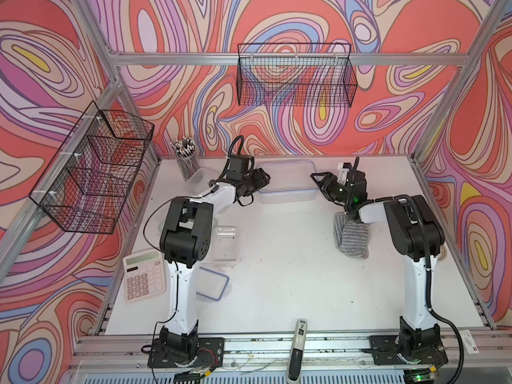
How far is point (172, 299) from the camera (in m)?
0.616
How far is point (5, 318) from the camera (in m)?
0.562
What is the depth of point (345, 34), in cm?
87.9
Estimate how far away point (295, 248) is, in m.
0.941
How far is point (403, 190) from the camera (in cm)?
111.6
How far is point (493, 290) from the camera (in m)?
0.843
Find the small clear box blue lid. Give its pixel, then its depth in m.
(223, 250), 0.949 m
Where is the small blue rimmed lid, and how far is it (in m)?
(209, 284), 0.872 m
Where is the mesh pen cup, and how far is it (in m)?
(184, 147), 1.007 m
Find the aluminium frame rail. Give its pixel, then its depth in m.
(116, 58), 0.894 m
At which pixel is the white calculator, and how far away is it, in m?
(143, 274), 0.863 m
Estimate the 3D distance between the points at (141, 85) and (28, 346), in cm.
81.7
